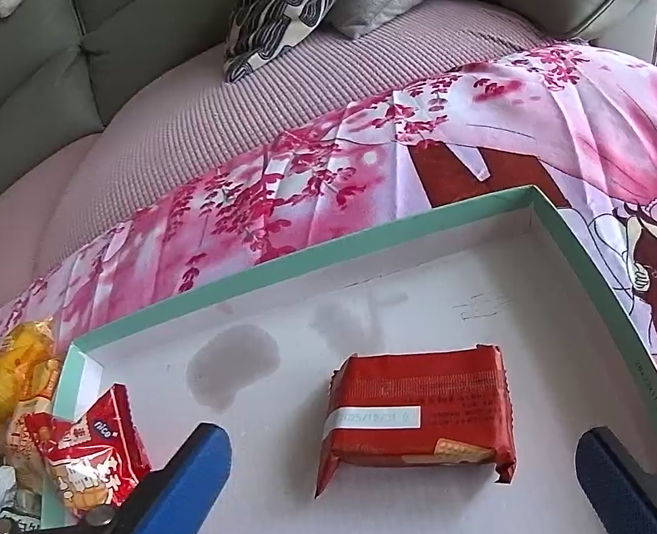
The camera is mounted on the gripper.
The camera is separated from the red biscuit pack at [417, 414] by 13.4 cm.
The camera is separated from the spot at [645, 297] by 15.3 cm.
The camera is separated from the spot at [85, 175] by 52.1 cm.
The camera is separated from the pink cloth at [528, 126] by 26.5 cm.
